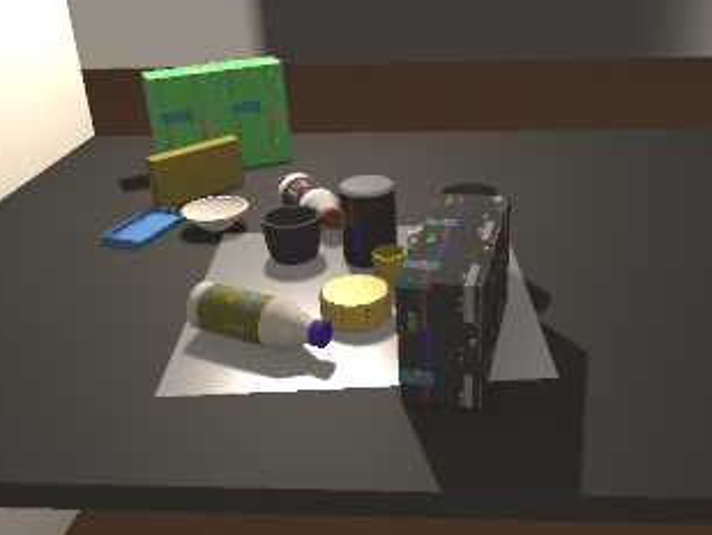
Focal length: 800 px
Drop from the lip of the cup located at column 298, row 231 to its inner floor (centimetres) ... 5.4
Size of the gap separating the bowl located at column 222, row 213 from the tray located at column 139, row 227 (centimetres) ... 2.1
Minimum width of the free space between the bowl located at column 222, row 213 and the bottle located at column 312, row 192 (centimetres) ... 5.0
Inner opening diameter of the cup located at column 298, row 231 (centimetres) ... 7.2
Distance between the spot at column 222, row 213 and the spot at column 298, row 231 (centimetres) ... 23.2
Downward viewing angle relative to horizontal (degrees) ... 26
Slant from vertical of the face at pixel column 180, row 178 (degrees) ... 0
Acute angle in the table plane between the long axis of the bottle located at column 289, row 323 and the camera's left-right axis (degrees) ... 30
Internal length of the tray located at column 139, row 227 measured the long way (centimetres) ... 11.7
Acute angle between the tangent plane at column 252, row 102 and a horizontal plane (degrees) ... 90
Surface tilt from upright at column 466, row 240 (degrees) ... 90
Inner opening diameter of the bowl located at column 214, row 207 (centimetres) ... 9.2
